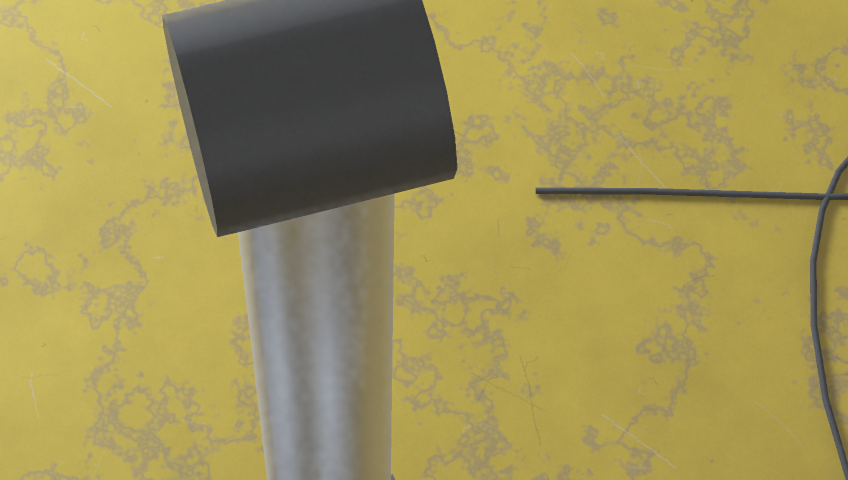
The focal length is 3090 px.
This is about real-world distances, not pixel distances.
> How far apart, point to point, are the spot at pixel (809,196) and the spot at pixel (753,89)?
0.2 feet
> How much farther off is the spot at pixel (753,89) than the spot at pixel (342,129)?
2.5 feet
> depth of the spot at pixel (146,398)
5.1 feet
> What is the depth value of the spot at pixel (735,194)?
5.2 feet
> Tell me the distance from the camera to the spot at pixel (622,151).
5.3 feet
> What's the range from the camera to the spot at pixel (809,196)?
5.2 feet
